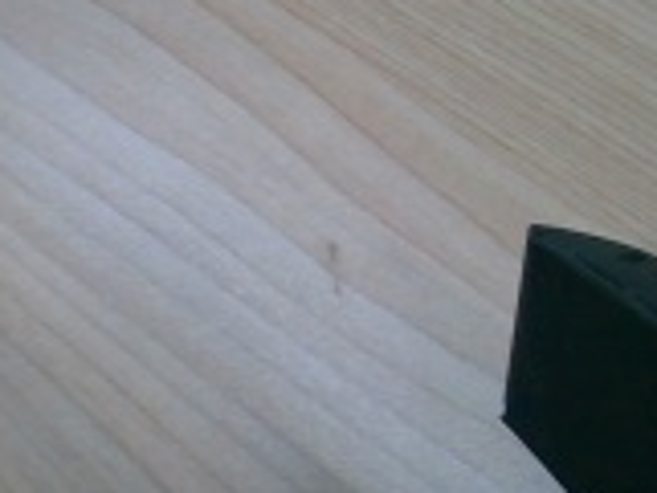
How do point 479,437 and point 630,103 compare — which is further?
point 630,103

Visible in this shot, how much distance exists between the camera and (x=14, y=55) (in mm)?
160

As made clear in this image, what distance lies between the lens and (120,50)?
16.5cm

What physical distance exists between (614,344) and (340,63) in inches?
3.87

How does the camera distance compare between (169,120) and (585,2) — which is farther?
(585,2)

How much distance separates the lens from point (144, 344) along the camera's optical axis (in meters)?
0.136

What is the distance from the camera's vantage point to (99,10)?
0.169m

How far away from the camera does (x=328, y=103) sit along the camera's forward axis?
0.167 m

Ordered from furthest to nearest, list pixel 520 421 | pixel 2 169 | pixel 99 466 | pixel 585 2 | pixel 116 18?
pixel 585 2, pixel 116 18, pixel 2 169, pixel 99 466, pixel 520 421

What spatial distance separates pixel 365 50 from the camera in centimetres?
17.5

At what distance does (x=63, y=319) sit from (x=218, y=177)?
0.038 metres

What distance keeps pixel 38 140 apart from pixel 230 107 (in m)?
0.035

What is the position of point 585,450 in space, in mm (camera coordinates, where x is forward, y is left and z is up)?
(92, -24, -19)

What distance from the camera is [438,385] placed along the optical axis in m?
0.142

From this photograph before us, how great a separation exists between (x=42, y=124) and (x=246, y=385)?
0.060 metres

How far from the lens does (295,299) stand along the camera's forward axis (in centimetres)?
14.5

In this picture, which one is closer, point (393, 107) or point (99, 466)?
point (99, 466)

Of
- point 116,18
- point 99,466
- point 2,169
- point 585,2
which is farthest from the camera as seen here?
point 585,2

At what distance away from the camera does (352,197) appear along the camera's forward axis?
0.515ft

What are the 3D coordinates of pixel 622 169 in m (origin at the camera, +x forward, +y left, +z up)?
(0.171, -0.050, 0.014)

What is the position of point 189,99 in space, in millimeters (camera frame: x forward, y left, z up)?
(162, 26, 27)

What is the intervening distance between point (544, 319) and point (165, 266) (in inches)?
2.61
